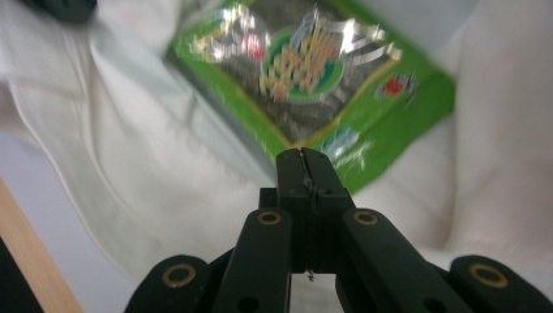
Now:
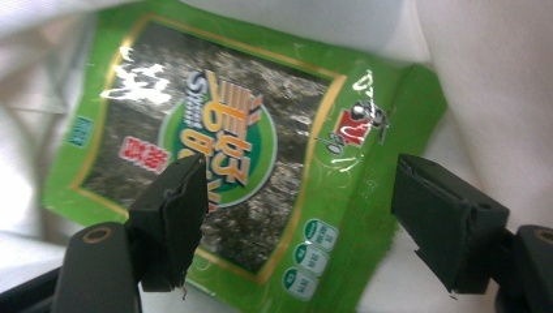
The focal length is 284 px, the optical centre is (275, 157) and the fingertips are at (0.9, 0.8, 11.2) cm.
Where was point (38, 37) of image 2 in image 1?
out of view
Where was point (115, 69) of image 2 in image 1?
out of view
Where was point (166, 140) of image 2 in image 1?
[271, 46]
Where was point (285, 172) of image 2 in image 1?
[340, 96]
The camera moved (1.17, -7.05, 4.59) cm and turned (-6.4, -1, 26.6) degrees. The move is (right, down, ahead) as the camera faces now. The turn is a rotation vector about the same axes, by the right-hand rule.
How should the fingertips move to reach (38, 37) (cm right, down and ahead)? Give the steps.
Same point in image 1: out of view, so can't triangulate
Estimated depth ~ 12.0 cm
Right of the camera = (x - centre x) * depth / focal length = (38 - 275) * 12.0 / 284 = -10.0 cm
Down from the camera = (y - centre y) * depth / focal length = (37 - 157) * 12.0 / 284 = -5.1 cm
Offset = (right, down, depth) - fingertips = (-10.0, -5.1, 12.0) - (0.9, 0.8, 11.2) = (-10.9, -5.9, 0.8) cm
Would the fingertips close on that exact spot? no
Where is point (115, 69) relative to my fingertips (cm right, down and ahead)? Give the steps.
Same point in image 1: out of view, so can't triangulate
Estimated depth ~ 12.2 cm
Right of the camera = (x - centre x) * depth / focal length = (115 - 275) * 12.2 / 284 = -6.9 cm
Down from the camera = (y - centre y) * depth / focal length = (69 - 157) * 12.2 / 284 = -3.8 cm
Offset = (right, down, depth) - fingertips = (-6.9, -3.8, 12.2) - (0.9, 0.8, 11.2) = (-7.8, -4.6, 1.0) cm
Would the fingertips close on that exact spot? no
